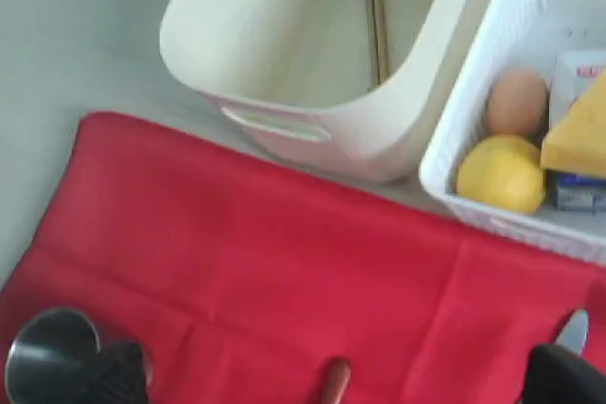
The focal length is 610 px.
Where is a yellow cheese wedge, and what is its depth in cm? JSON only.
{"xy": [591, 143], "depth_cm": 35.1}
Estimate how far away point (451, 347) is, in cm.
41.4
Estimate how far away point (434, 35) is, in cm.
37.0
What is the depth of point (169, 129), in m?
0.542
